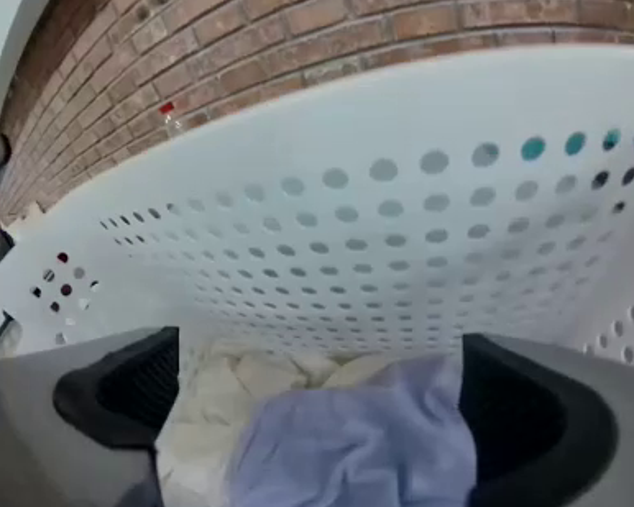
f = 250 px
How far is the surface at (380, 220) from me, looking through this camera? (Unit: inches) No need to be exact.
4in

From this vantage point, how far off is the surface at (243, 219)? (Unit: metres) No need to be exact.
0.10m

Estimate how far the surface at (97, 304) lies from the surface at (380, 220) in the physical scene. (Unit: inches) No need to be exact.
8in

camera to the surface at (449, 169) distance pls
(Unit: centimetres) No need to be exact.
7cm

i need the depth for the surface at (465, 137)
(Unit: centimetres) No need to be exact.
6cm

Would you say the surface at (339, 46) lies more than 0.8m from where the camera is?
No

